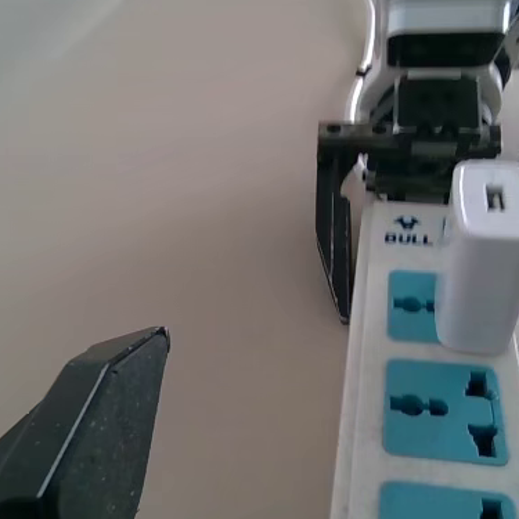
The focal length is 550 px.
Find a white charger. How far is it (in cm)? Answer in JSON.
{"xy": [496, 219], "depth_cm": 14.2}
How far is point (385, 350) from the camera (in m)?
0.171
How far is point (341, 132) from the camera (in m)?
0.235
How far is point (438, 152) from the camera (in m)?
0.220
